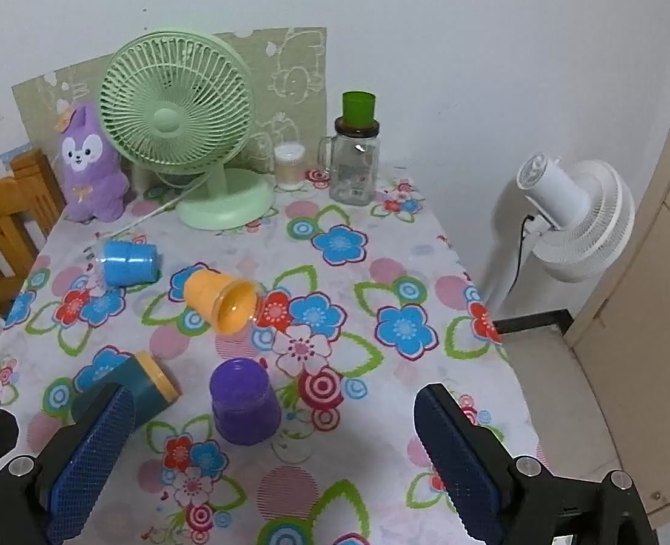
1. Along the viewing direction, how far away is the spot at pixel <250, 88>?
~16.2 inches
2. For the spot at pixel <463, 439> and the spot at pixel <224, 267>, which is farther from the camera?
the spot at pixel <224, 267>
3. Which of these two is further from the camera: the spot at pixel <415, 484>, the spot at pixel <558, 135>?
the spot at pixel <558, 135>
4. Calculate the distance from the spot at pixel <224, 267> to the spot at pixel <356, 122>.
~11.6 inches
